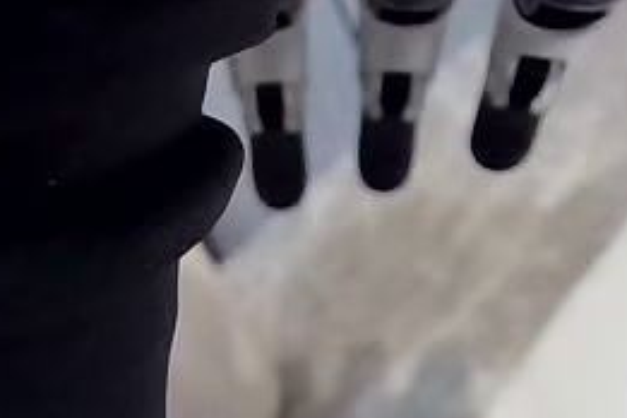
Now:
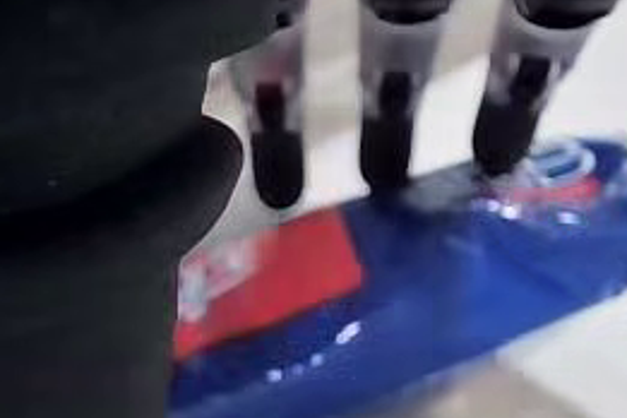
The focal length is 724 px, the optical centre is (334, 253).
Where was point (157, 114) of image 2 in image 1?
on the gripper
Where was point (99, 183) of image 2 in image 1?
on the gripper
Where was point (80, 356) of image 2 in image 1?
on the gripper
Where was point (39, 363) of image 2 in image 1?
on the gripper
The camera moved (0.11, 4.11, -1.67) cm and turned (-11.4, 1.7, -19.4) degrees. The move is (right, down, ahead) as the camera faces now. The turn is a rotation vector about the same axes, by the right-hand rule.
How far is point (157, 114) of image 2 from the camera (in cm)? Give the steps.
Same point in image 1: it moves with the camera, so can't triangulate
Depth ≈ 5.2 cm
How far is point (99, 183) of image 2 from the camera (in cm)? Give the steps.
Same point in image 1: it moves with the camera, so can't triangulate
Depth ≈ 5.2 cm
